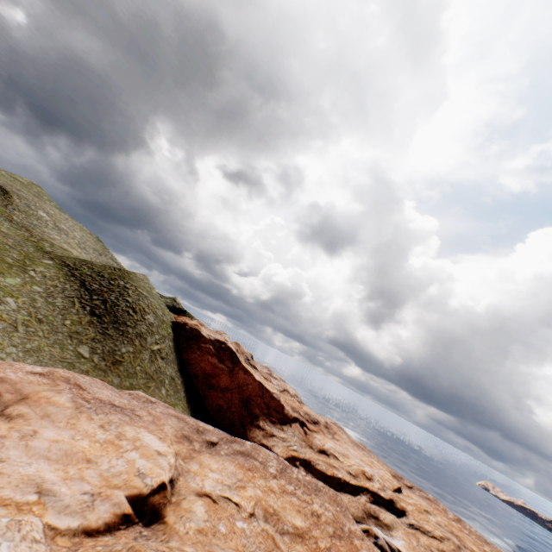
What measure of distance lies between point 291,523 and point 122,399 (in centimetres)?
1695

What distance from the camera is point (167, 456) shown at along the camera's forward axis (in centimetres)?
2023

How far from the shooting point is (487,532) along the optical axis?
262 feet

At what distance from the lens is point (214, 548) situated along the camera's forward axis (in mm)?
15930

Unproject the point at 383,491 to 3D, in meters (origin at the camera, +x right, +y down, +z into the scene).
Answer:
(14.71, 29.48, 37.81)

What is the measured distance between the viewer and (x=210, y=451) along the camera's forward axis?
81.9ft

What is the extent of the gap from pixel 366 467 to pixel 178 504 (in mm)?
39592

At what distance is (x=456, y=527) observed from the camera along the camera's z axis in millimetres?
48906

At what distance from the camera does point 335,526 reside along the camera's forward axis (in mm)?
23141

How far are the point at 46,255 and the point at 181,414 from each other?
28.0 metres

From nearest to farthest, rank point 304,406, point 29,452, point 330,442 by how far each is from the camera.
1. point 29,452
2. point 330,442
3. point 304,406

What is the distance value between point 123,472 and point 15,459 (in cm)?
534

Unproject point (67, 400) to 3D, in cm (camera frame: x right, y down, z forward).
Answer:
(-1478, 884, 1958)

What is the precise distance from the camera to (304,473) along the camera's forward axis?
2784 centimetres

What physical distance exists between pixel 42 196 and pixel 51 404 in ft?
274

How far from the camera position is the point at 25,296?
1073 inches

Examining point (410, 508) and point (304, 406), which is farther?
point (304, 406)

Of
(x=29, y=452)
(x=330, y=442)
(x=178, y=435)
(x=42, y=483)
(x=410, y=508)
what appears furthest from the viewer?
(x=330, y=442)

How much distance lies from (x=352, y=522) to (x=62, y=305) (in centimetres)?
3579

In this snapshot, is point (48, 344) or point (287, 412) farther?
point (287, 412)

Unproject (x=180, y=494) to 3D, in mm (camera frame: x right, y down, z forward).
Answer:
(-6421, 14730, 18594)

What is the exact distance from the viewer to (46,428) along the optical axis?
16.8 meters
